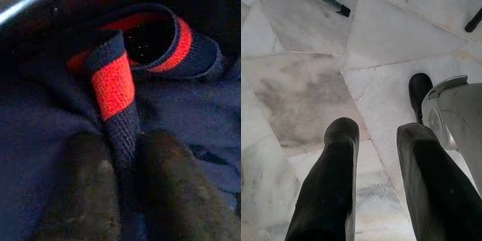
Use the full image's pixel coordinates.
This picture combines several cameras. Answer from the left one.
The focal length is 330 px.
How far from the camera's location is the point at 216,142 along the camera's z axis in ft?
0.48

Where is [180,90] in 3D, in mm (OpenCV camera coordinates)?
(24, -12, 135)

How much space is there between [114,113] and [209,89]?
0.212ft

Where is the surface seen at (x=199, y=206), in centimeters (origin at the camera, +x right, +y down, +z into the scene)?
(1.4, 1.6, 6.4)

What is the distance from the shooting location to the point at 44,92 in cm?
9.4

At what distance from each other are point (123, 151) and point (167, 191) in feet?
0.07

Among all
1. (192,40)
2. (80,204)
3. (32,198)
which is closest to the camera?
(80,204)

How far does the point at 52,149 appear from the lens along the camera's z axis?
0.284 ft

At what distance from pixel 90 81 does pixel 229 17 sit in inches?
3.27

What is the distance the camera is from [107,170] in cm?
7.3

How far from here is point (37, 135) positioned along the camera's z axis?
0.09 metres

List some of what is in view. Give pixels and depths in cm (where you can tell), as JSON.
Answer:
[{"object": "red-and-navy striped band", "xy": [114, 92]}, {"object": "navy garment", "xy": [14, 170], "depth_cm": 8.4}]

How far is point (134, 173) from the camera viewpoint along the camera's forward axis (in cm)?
8.9

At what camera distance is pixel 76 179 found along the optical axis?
0.07 metres

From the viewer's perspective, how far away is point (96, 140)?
3.35 inches

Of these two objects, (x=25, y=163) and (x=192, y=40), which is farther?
(x=192, y=40)

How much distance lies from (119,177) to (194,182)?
0.02 m

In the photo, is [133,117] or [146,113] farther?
[146,113]
